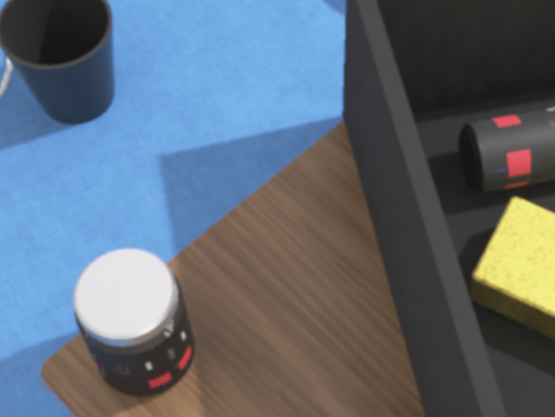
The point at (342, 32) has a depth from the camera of eight hundred ninety-four millimetres.
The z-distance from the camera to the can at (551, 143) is seven hundred seventy-one millimetres.
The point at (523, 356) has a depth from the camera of seven hundred forty-two millimetres.
